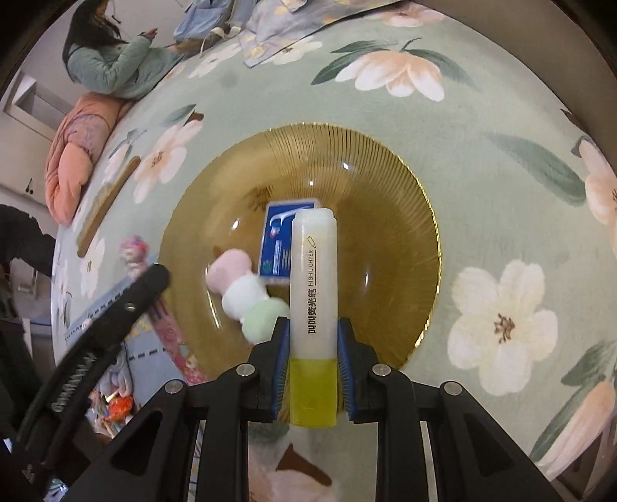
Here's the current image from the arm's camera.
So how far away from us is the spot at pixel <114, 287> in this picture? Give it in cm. 33.6 centimeters
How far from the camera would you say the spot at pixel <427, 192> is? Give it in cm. 20.3 centimeters
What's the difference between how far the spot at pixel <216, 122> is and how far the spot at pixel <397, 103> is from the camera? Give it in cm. 10.1 centimeters
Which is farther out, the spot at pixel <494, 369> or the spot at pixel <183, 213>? the spot at pixel <183, 213>
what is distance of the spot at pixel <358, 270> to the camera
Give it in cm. 21.0 centimeters
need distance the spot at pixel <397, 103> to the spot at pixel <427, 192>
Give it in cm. 13.5 centimeters
